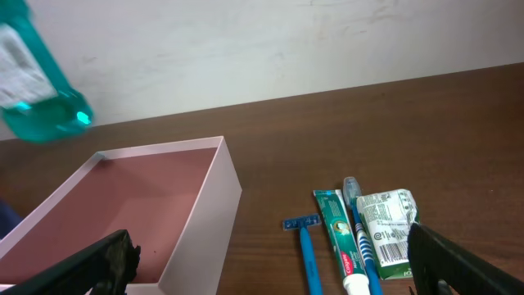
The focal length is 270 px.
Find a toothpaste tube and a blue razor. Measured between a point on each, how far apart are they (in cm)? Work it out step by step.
Toothpaste tube: at (355, 282), depth ≈ 21.9 cm
Blue razor: at (293, 224), depth ≈ 30.1 cm
Offset in the image plane ≈ 4.8 cm
Depth offset = 30.1 − 21.9 = 8.2 cm
Distance = √(offset in the image plane² + depth offset²) = √(4.8² + 8.2²) = 9.5 cm
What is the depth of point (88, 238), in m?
0.344
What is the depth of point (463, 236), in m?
0.253
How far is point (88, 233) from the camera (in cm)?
34.3
